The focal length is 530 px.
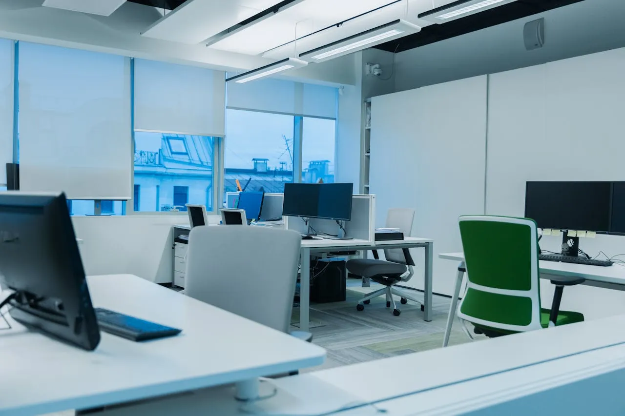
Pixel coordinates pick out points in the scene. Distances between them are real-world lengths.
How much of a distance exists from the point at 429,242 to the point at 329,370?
4038 millimetres

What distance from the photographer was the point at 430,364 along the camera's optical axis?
1459mm

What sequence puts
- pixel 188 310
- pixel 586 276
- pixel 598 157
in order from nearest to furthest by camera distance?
pixel 188 310
pixel 586 276
pixel 598 157

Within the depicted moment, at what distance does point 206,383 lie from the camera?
0.99 meters

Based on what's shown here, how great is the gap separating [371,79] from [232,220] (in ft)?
12.4

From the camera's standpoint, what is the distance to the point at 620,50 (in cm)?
480

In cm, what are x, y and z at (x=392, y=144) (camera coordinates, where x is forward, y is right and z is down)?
(731, 110, -87)

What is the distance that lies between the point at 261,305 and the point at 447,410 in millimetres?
922

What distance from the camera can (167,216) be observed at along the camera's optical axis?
6.90 meters

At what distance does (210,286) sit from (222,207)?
5.63 metres

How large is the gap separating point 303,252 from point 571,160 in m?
2.84

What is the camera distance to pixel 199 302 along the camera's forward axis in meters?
1.73

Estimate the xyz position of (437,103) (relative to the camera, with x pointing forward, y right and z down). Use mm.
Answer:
(6652, 1567, -1313)

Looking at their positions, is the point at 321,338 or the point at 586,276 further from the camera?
the point at 321,338

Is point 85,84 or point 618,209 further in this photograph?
point 85,84

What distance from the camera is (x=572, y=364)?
1.47m

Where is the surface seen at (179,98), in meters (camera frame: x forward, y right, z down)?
(7.02, -1.76, -1.45)

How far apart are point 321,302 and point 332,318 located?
2.60 ft

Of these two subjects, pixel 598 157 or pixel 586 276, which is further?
pixel 598 157

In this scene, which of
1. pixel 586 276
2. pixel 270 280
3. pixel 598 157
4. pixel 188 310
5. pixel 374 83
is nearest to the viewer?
pixel 188 310

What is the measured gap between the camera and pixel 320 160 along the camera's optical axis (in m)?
8.40

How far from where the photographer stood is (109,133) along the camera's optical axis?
6523 mm

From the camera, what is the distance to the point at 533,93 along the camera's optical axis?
5566 mm
